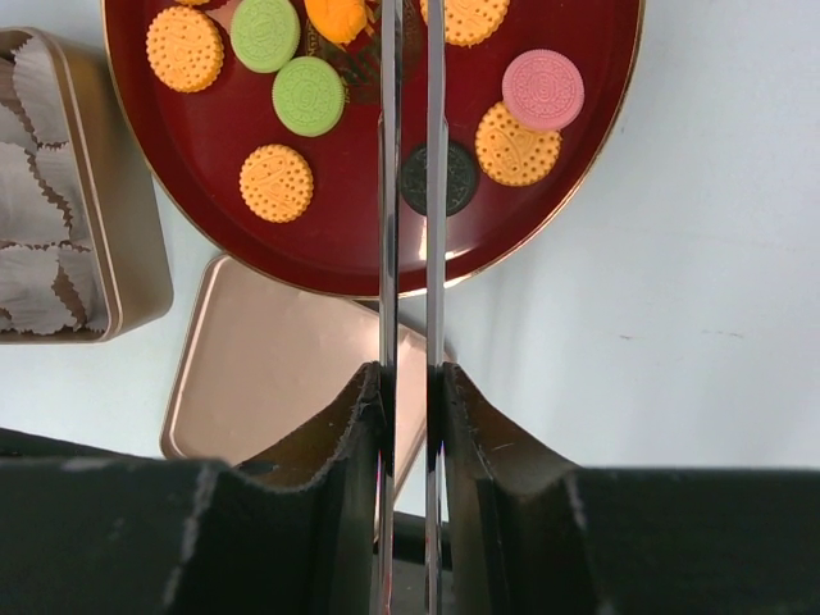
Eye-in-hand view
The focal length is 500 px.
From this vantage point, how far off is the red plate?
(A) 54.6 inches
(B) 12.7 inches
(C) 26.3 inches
B
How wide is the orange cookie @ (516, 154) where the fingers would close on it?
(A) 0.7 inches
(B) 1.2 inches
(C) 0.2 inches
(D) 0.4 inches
B
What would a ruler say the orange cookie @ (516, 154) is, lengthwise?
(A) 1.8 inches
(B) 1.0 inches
A
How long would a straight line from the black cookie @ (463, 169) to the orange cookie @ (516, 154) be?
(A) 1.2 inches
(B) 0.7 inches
A
